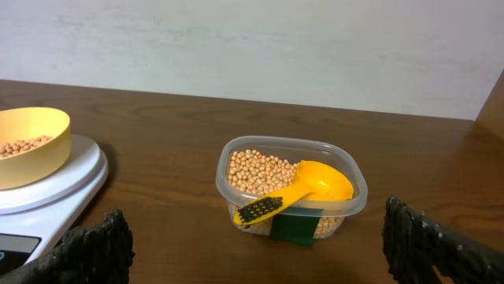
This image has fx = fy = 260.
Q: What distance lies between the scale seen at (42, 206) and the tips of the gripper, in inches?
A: 11.3 inches
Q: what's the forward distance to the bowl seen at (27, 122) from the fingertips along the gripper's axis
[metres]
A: 0.228 metres
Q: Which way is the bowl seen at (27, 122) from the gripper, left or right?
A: left
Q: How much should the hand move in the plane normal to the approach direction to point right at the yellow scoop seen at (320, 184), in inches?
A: right: 3.2 inches / down: 3.8 inches
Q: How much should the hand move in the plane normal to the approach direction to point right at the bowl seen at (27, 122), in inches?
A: left: 11.2 inches / down: 1.6 inches
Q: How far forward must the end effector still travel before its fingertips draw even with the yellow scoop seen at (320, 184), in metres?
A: 0.177 metres
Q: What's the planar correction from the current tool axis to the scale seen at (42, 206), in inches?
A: left: 8.8 inches / down: 4.2 inches
